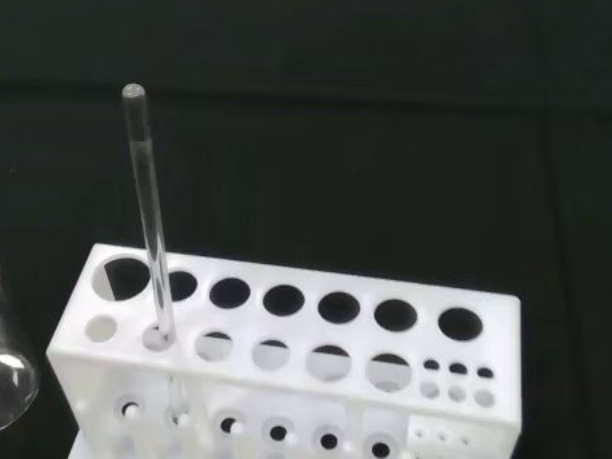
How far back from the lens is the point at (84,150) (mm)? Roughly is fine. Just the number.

617

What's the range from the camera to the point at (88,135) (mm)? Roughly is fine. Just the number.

626

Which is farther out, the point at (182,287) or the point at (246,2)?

point at (246,2)

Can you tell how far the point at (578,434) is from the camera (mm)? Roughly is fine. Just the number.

460

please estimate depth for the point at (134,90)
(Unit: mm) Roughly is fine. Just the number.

289

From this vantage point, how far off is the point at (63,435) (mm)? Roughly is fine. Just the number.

464

